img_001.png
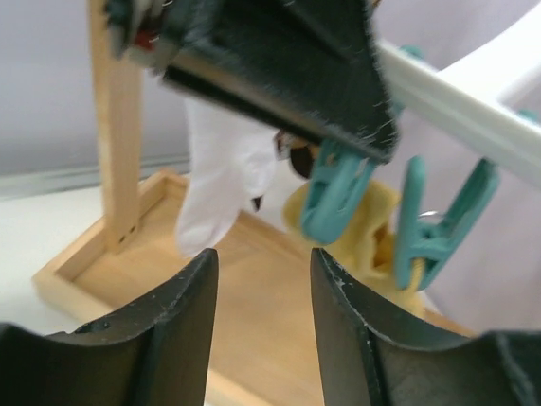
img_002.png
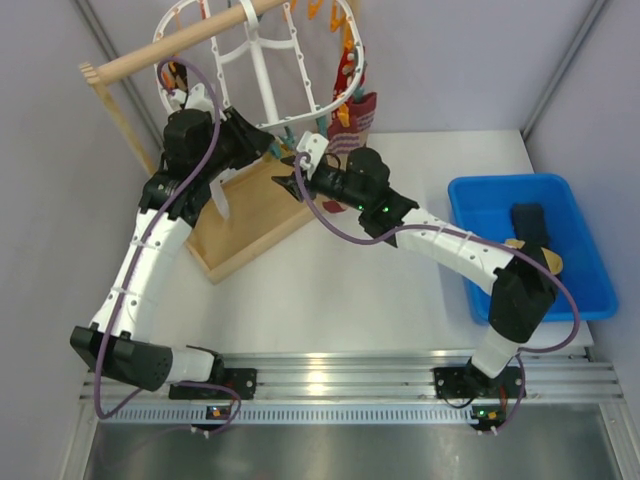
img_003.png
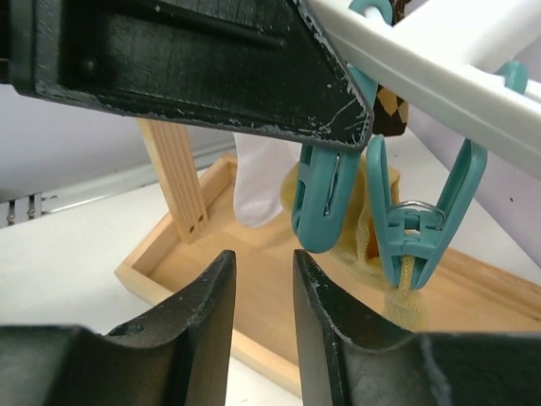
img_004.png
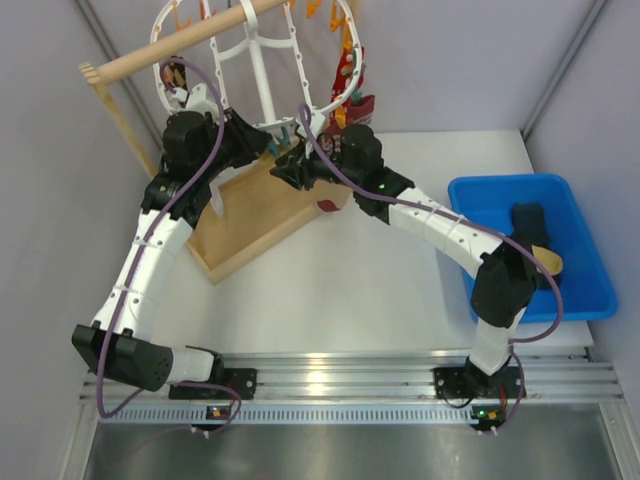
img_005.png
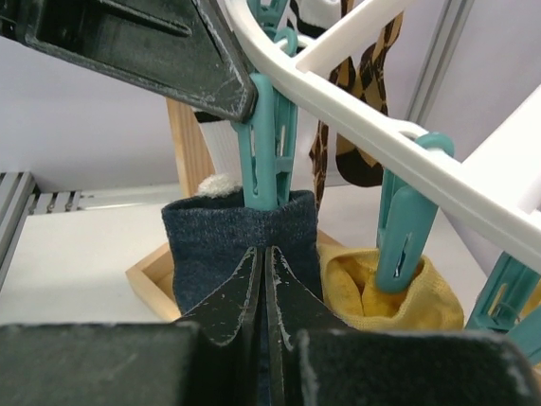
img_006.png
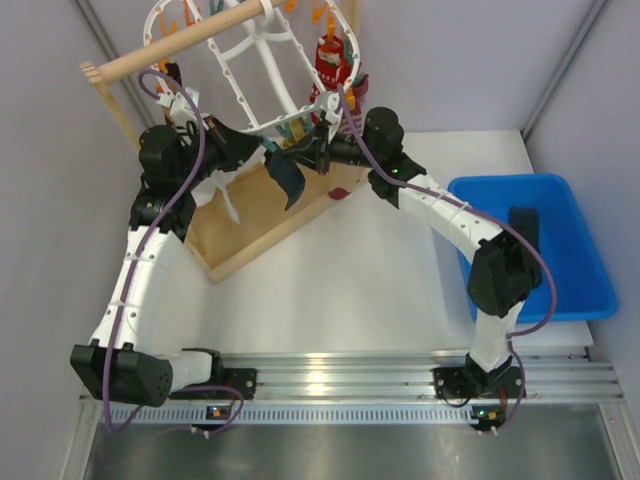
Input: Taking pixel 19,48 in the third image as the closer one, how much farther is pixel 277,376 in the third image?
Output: 30.7 cm.
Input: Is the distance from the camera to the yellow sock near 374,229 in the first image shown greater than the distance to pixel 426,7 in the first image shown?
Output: No.
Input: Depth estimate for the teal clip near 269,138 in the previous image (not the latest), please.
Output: 13.7 cm.
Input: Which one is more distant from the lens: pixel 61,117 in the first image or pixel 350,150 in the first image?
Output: Pixel 61,117 in the first image.
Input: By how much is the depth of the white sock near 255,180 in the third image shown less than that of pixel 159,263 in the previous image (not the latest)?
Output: 12.9 cm.
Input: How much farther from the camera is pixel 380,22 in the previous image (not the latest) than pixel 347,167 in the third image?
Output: 2.6 cm.
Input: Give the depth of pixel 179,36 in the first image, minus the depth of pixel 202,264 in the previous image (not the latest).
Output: -8.2 cm.
